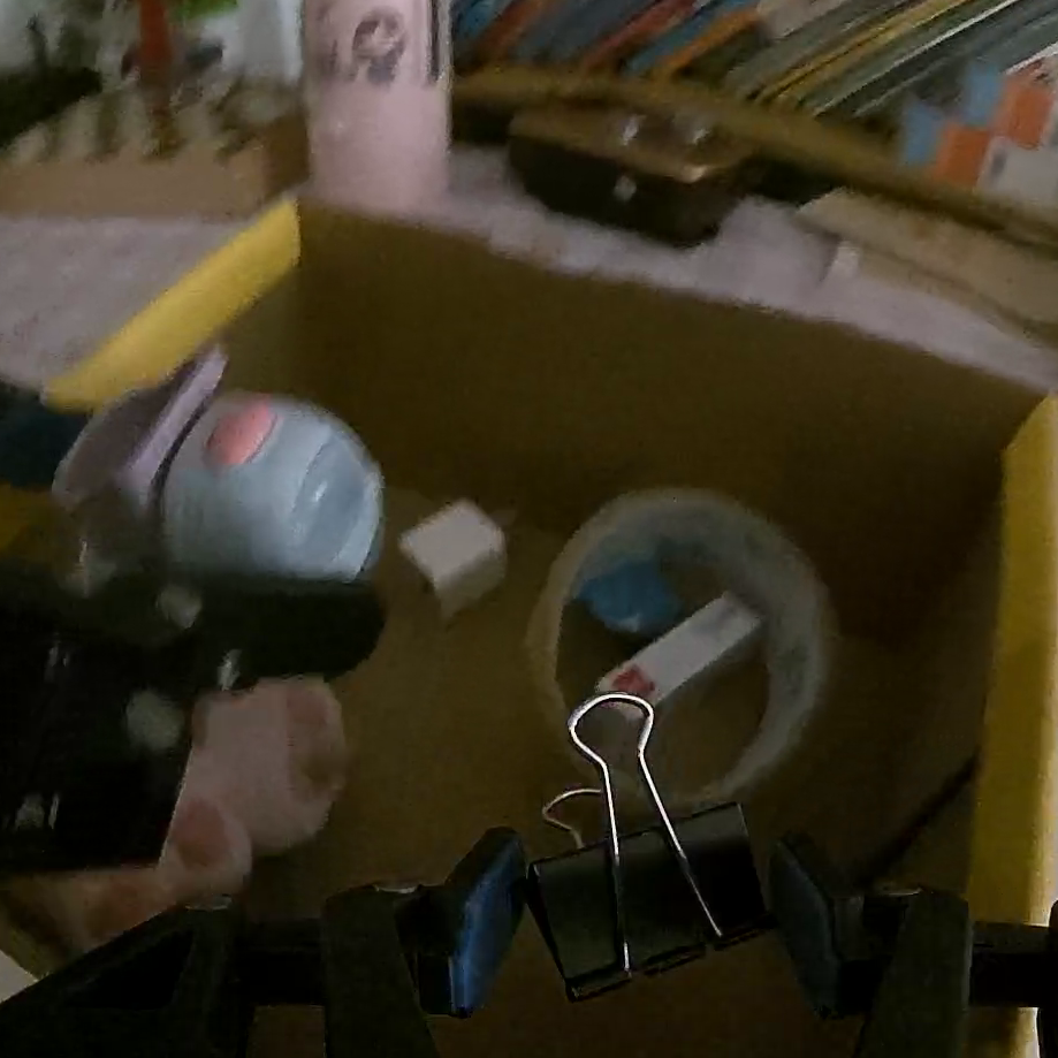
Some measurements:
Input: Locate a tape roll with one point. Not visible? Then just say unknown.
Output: 797,648
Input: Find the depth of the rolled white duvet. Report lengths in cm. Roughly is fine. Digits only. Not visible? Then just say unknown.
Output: unknown
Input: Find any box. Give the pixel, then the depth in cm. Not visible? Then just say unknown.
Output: 1026,618, 17 cm
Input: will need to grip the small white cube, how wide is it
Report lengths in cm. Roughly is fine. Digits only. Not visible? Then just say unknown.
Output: 3
